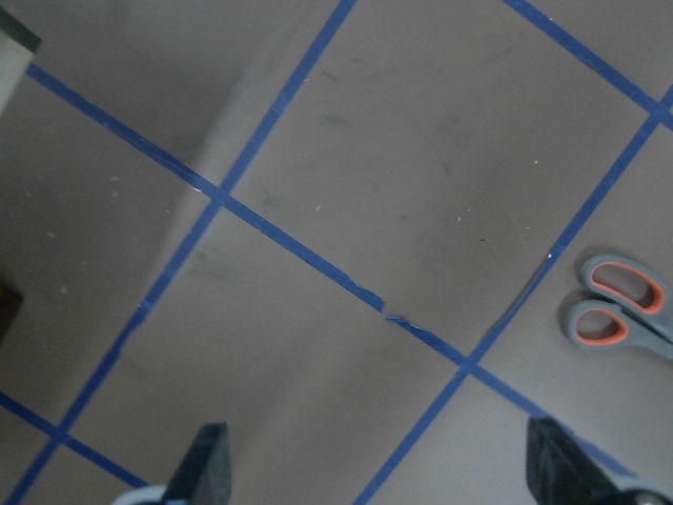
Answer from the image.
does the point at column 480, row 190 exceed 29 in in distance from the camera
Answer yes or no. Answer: No.
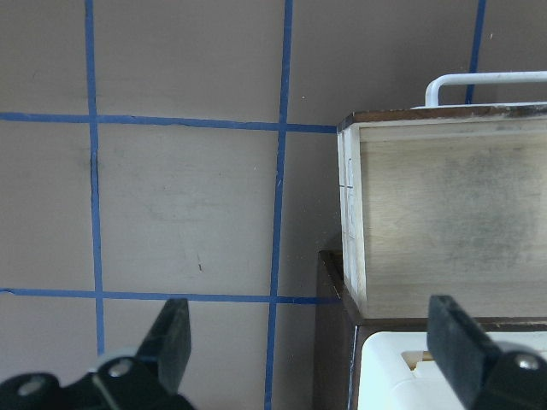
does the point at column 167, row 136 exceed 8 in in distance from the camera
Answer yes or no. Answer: Yes.
